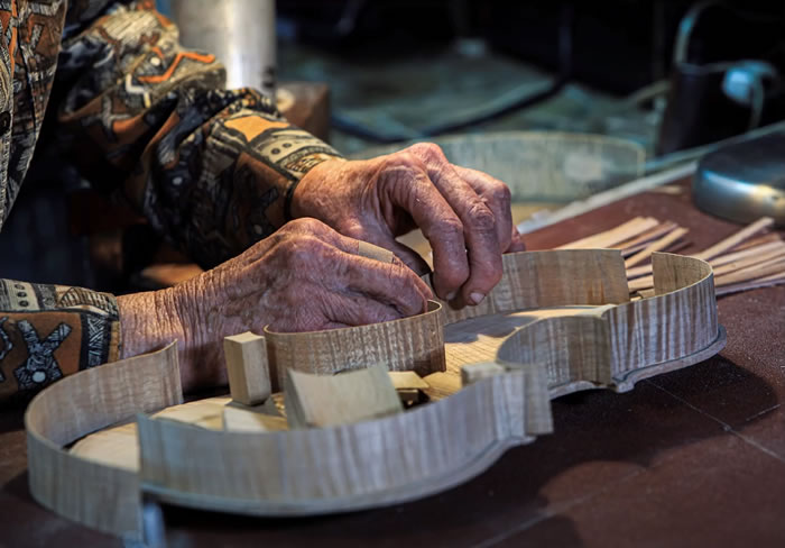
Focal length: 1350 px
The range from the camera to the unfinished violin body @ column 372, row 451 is 23 inches.
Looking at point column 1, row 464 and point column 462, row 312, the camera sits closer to point column 1, row 464.
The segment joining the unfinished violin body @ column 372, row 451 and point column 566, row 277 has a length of 10 inches.
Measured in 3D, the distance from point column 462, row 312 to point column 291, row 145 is 7 inches.
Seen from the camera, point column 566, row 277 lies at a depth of 31 inches.
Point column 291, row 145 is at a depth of 34 inches.
